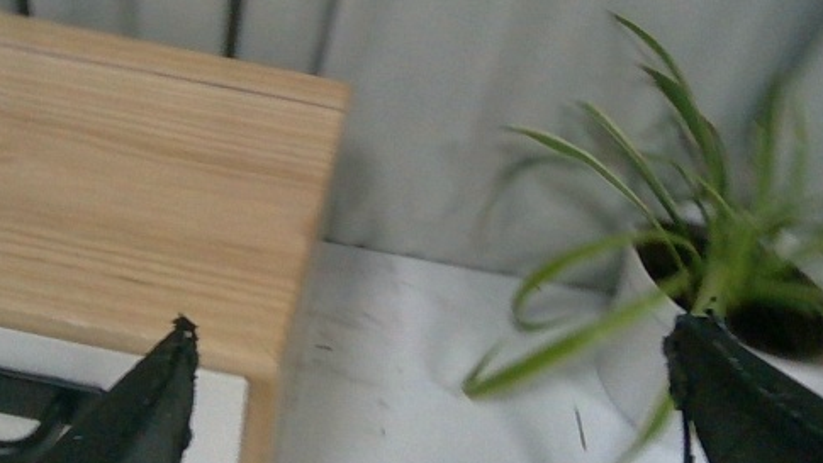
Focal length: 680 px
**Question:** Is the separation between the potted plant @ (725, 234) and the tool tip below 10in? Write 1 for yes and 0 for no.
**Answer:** 0

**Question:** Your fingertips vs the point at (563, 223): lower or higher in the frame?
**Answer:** lower

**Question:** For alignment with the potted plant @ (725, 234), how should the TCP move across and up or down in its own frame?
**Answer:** 9.7in to the right and 7.4in down

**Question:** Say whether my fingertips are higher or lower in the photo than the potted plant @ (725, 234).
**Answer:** lower

